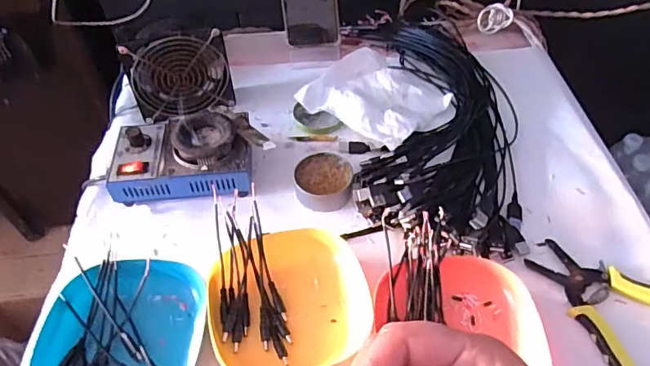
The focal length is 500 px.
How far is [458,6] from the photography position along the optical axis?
727mm

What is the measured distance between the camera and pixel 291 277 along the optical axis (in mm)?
475

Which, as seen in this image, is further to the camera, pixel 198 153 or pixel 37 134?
pixel 37 134

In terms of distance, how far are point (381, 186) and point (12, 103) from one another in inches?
24.16

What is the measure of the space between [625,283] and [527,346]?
121 millimetres

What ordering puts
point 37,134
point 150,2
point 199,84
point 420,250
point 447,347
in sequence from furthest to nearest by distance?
1. point 37,134
2. point 150,2
3. point 199,84
4. point 420,250
5. point 447,347

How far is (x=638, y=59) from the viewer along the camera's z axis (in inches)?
33.94

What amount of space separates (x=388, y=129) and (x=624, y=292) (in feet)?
0.942

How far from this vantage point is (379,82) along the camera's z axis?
0.648 meters

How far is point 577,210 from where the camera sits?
1.737 ft

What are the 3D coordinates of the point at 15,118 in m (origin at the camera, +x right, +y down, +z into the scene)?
(-0.488, -0.103, 0.787)

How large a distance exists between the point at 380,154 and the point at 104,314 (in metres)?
0.325

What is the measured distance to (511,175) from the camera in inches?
21.93

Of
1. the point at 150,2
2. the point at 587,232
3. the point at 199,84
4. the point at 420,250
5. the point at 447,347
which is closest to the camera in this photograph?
the point at 447,347

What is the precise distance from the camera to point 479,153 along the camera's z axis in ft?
1.857

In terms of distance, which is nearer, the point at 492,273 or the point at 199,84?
the point at 492,273

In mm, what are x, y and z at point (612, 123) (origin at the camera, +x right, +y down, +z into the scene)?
(548, -113, 948)

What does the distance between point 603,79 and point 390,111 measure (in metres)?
0.532

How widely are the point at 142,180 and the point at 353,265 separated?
0.243 meters

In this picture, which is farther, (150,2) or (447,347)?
(150,2)

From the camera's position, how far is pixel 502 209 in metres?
0.525

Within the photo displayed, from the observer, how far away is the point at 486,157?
1.874 feet

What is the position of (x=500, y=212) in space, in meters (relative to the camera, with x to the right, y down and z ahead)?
(0.184, 0.030, 0.524)
